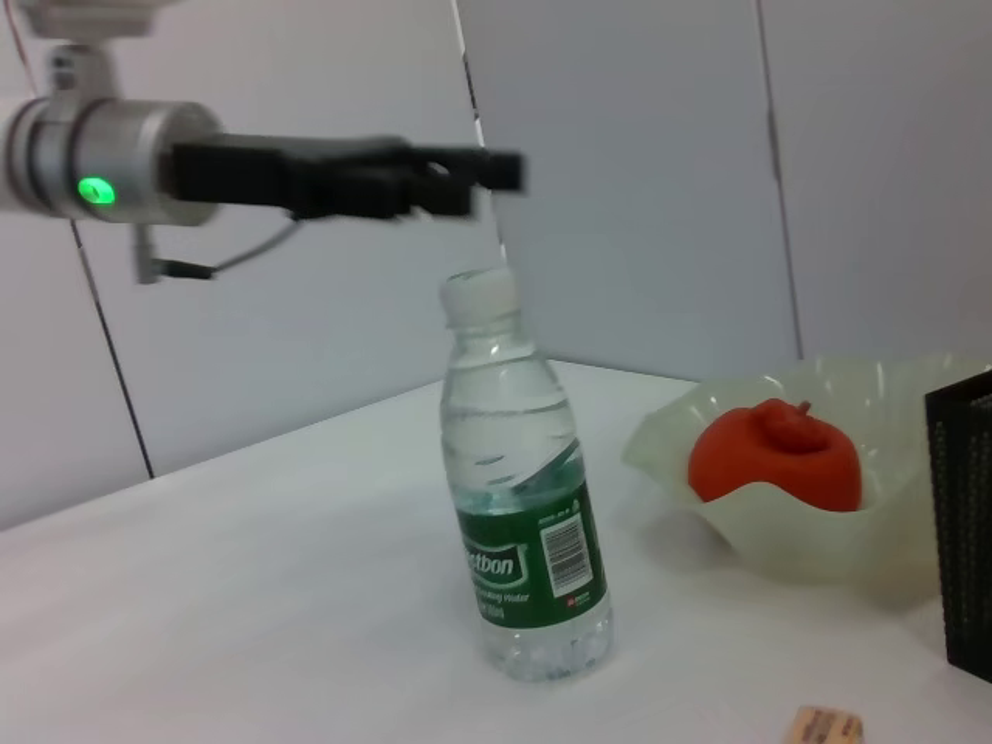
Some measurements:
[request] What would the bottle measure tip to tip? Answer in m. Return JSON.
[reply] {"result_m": 0.177}
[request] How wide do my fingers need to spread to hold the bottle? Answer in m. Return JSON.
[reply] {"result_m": 0.058}
